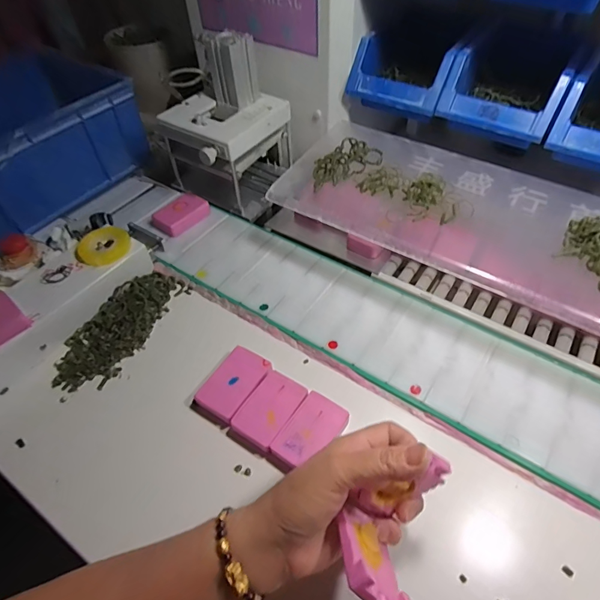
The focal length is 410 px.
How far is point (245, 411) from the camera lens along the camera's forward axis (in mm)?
386

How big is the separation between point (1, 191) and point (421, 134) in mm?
631

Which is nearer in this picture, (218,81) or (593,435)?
(593,435)

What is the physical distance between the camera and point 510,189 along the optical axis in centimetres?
44.2

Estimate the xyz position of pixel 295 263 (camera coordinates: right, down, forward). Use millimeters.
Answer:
(-5, -46, 518)

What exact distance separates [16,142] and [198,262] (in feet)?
0.88

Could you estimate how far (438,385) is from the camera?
402 millimetres

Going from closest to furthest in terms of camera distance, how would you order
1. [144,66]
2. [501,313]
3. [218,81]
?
[501,313], [218,81], [144,66]

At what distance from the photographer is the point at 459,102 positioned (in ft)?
1.56

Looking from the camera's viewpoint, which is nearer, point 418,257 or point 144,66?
point 418,257

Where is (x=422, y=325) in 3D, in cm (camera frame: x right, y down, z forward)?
(13.6, 2.8, 45.1)

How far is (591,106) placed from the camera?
48.9cm

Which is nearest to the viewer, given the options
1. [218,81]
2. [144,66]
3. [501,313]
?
[501,313]

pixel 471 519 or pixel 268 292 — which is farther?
pixel 268 292

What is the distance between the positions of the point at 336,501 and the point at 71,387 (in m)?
0.32

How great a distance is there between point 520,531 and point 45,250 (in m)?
0.59

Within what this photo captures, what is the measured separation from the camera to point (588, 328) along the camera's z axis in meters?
0.34

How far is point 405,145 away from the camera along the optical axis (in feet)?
1.64

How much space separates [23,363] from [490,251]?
0.49m

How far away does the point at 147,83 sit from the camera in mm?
778

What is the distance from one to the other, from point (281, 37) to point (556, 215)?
0.40 meters

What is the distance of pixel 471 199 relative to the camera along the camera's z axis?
43.5 cm

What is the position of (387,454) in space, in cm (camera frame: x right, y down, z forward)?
(5.3, 9.4, 24.5)
